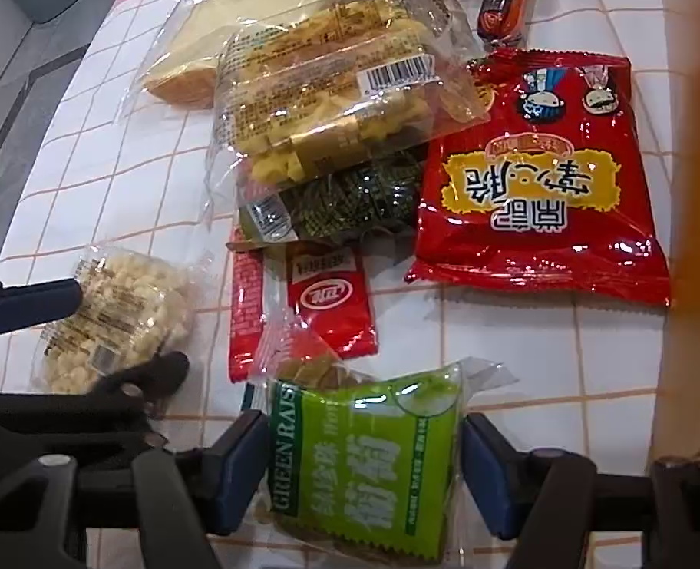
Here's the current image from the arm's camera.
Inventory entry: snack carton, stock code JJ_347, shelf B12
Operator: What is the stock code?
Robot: The stock code is JJ_347.
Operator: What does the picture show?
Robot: Dark gripper jaws reach in over a white checked cloth scattered with packaged snacks.
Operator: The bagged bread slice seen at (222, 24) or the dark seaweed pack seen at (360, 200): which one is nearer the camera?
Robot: That's the dark seaweed pack.
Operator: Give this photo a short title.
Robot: Packaged snacks on a checked tablecloth
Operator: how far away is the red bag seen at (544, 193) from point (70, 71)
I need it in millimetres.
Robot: Best guess: 1450 millimeters.
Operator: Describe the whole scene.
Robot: Several packaged snacks lie on a white cloth with an orange grid pattern. A green packet labelled as raisins sits between dark gripper jaws, with a large shiny red bag, smaller red packets and clear bags of yellow and pale food beyond it. Another dark gripper part is at the left, near a clear bag of pale pieces.
